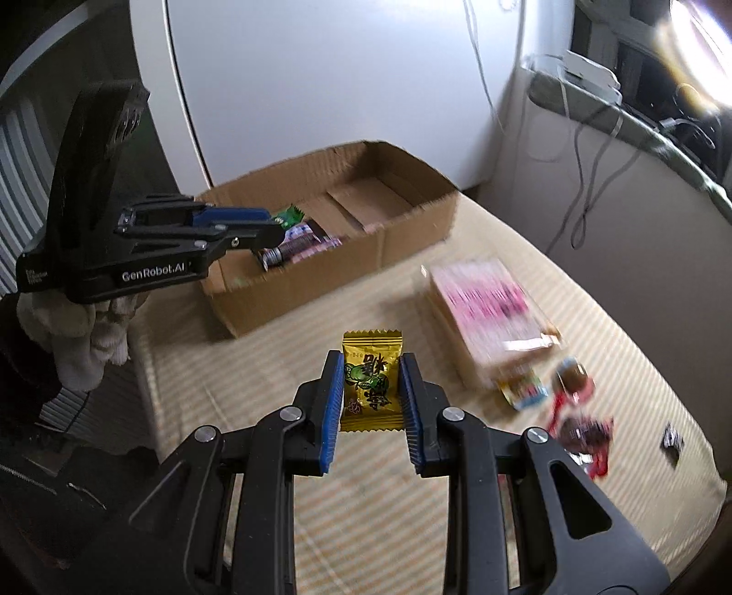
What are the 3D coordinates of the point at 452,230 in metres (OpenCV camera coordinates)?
(0.100, -0.068, 0.316)

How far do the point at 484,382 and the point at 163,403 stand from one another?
0.263 metres

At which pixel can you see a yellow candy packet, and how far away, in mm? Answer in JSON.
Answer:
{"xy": [372, 380], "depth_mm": 113}

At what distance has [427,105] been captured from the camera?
1.306 ft

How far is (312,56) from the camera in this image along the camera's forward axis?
0.255 m

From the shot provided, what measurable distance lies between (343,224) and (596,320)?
12.17 inches

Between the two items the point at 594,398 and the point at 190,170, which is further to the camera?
the point at 190,170

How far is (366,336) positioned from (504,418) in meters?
0.144

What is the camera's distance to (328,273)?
9.19 inches

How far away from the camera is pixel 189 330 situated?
0.232m

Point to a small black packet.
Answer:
(673, 441)

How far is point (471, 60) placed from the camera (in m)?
0.360

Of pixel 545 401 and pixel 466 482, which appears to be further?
pixel 545 401

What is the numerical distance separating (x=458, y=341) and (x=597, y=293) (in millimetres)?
545

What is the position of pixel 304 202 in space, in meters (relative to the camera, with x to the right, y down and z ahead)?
(-0.081, -0.112, 0.350)

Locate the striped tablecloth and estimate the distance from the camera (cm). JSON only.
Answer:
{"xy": [274, 347], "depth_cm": 22.4}

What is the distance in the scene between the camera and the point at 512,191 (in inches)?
23.60

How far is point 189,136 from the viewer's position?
238mm

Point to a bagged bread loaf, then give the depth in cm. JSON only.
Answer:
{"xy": [484, 301], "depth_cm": 21.0}

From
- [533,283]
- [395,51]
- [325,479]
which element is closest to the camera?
[325,479]

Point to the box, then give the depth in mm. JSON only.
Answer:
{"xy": [411, 214], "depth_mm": 233}

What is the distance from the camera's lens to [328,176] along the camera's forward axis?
0.352 m
